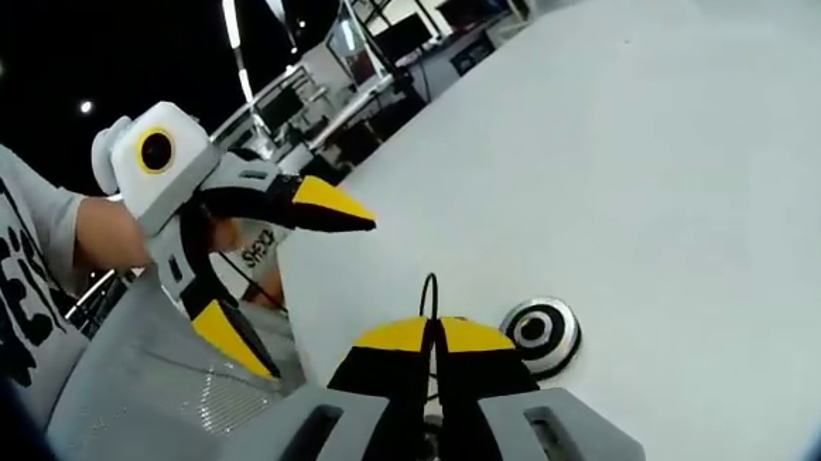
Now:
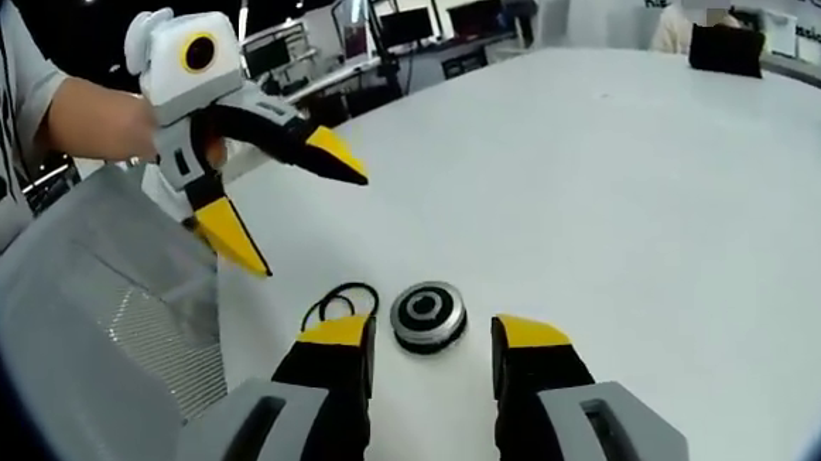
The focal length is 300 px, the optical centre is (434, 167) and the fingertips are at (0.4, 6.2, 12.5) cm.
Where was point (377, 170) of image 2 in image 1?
[408, 194]
